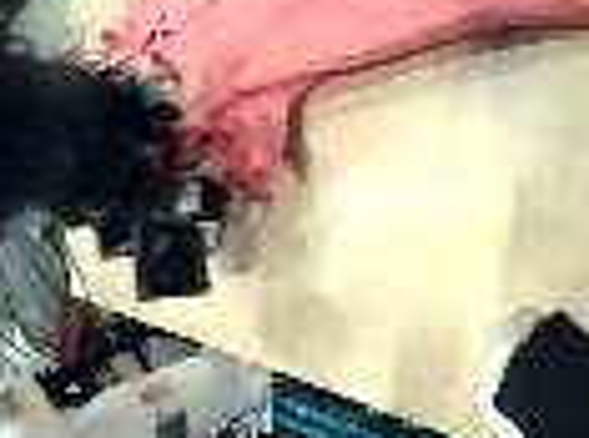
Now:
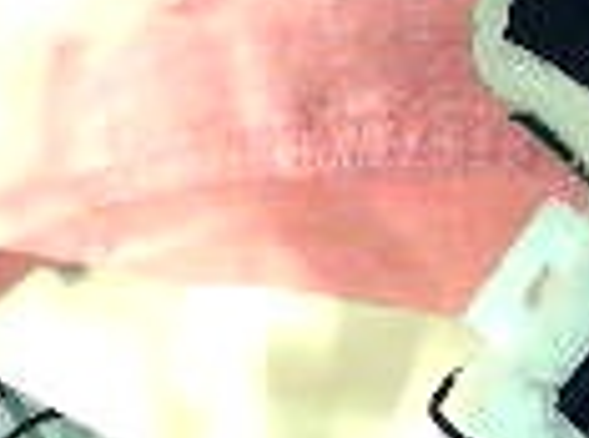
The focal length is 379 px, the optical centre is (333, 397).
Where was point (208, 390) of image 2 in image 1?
[323, 272]
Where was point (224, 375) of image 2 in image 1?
[340, 252]
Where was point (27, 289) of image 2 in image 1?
hidden
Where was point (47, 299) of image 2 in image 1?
hidden
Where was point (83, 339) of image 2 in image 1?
hidden
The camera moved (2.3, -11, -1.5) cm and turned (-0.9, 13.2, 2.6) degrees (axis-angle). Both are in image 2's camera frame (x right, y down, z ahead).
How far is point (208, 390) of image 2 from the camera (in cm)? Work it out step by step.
Match in image 1: (323, 272)
Lens distortion: small
With the camera's turn undone = (323, 272) rotated by (0.9, -13.2, -2.6) degrees = (227, 263)
Disparity in y = 263 − 390 = -127 px
Pixels from centre = 263 − 397 = -134 px
Depth = (focal length × move down − pixels from centre × move ahead) / disparity = (379 × (-11) − (-134) × (-1.5)) / (-127) = (-4169 − 201) / (-127) = -4370 / (-127) = 34.4 cm
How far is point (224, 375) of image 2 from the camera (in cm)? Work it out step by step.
Match in image 1: (340, 252)
Lens distortion: small
With the camera's turn undone = (340, 252) rotated by (0.9, -13.2, -2.6) degrees = (244, 243)
Disparity in y = 243 − 375 = -132 px
Pixels from centre = 243 − 397 = -154 px
Depth = (focal length × move down − pixels from centre × move ahead) / disparity = (379 × (-11) − (-154) × (-1.5)) / (-132) = (-4169 − 231) / (-132) = -4400 / (-132) = 33.3 cm
